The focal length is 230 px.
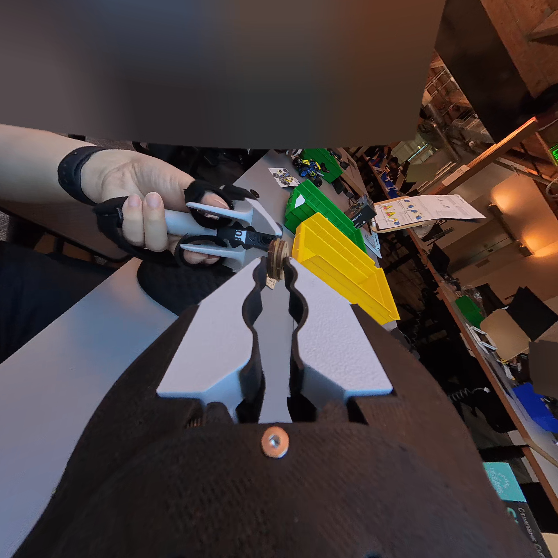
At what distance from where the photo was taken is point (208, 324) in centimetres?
8.6

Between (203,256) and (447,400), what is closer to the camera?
(447,400)

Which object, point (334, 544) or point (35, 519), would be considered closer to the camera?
point (334, 544)

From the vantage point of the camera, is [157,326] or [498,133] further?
[498,133]

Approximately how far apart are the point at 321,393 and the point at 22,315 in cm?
44.9

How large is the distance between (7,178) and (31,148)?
4.1cm

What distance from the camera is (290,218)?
27.13 inches

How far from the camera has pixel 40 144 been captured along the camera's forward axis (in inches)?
9.27

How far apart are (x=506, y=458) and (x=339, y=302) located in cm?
222.1

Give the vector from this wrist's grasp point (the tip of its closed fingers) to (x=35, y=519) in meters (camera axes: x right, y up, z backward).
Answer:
(-0.172, -0.185, -0.014)

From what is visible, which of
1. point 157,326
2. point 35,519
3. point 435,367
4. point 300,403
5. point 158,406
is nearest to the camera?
point 158,406

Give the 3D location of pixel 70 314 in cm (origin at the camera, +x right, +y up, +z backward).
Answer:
(-21.9, -3.8, -24.6)

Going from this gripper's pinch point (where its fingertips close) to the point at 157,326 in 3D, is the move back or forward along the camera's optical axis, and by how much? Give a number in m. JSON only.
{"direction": "forward", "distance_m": 0.144}

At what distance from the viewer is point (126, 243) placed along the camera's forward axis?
209 millimetres

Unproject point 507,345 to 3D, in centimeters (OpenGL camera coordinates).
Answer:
(163.9, -47.9, -168.1)

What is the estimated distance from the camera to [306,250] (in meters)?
0.694

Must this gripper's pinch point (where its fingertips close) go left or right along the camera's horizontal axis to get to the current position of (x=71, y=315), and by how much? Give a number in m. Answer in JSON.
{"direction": "left", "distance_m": 0.217}

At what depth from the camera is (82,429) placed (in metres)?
0.206

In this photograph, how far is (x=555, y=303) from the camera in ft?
12.780

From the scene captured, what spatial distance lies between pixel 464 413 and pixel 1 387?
12.350ft

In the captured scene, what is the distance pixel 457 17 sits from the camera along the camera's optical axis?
129.99 inches

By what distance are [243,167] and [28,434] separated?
1.055 meters

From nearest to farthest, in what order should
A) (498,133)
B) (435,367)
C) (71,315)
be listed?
1. (71,315)
2. (435,367)
3. (498,133)

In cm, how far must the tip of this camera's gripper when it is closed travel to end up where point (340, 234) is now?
55.1

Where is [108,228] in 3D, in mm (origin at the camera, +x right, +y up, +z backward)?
(-146, 43, -200)

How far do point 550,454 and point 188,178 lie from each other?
82.64 inches

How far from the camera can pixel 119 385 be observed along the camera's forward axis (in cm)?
6.5
